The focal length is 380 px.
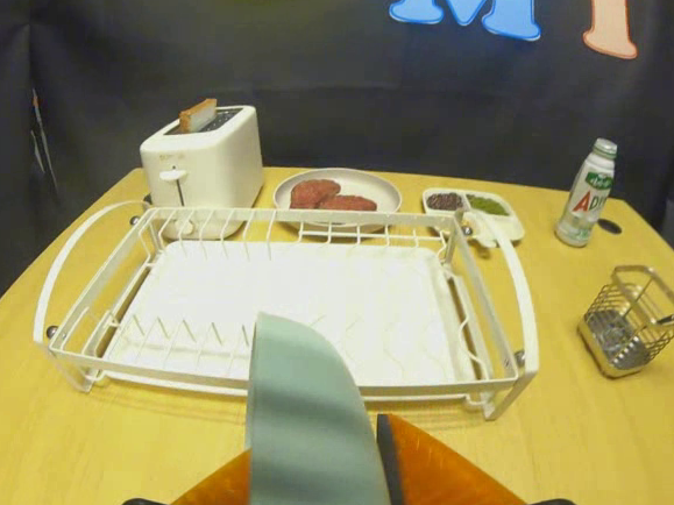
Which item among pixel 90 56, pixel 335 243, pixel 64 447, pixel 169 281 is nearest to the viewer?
pixel 64 447

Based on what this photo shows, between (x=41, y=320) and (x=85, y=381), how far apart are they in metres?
0.108

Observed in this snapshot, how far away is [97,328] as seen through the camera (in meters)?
0.319

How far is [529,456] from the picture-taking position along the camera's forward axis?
248 mm

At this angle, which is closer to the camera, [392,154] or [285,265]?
[285,265]

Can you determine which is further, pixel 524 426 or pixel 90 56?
pixel 90 56

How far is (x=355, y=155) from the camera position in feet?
2.725

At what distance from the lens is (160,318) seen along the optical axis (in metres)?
0.382

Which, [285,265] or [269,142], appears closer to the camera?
[285,265]

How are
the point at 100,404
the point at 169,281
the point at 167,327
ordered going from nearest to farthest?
the point at 100,404 < the point at 167,327 < the point at 169,281

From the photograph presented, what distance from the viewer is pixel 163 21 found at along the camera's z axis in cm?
59.7

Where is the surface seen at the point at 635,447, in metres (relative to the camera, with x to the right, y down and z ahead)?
(0.280, 0.207, 0.228)

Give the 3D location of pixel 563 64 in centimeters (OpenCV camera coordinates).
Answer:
(52.2, -52.1, 67.5)

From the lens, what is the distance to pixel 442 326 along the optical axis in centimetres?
38.7

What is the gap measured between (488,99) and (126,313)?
832 millimetres

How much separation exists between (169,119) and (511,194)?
764 mm

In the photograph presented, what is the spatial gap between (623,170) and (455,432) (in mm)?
976

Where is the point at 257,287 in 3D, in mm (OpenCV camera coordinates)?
(-91, 46, 431)

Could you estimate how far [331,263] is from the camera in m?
0.474

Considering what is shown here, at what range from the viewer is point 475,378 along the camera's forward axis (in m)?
0.320

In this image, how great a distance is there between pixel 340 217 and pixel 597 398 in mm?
386

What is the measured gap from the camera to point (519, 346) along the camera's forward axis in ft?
1.184

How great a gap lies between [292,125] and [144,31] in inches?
16.93
